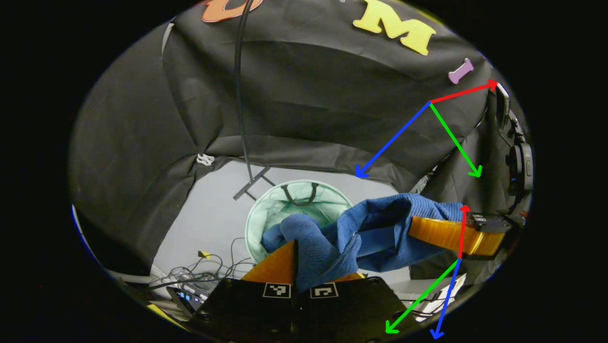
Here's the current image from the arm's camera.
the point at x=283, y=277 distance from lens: 8 centimetres
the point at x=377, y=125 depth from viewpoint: 66 centimetres
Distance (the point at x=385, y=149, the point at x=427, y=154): 28 centimetres
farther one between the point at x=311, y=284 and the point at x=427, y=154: the point at x=427, y=154
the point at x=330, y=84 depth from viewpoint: 53 centimetres
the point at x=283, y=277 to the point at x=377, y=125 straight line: 76 centimetres
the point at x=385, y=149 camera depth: 78 centimetres
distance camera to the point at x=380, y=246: 13 centimetres
